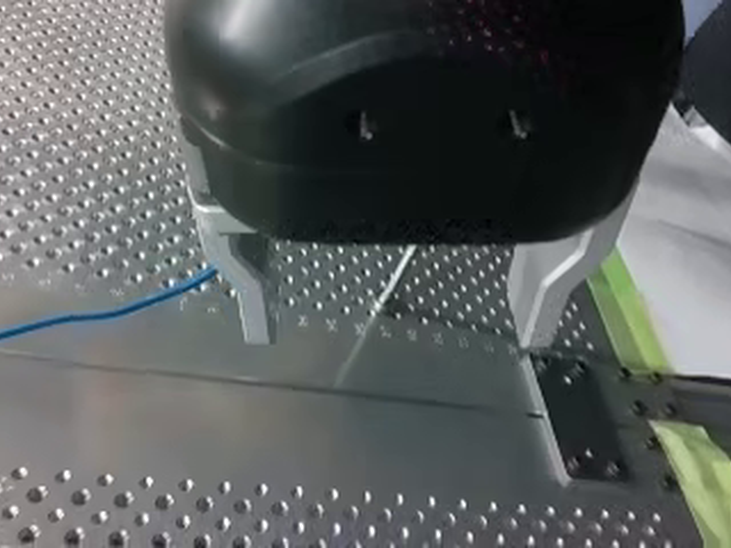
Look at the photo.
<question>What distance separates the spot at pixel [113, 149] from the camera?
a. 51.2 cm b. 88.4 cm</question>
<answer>a</answer>
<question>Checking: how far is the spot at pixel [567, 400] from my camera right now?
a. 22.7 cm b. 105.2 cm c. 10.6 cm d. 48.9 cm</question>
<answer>d</answer>
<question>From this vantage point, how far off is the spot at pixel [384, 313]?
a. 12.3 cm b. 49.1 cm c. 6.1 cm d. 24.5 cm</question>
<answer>b</answer>
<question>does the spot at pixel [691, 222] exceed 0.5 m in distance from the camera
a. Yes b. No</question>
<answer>a</answer>
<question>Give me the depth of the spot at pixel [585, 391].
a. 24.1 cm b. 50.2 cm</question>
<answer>b</answer>
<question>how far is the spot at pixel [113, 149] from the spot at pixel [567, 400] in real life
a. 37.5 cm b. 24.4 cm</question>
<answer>a</answer>
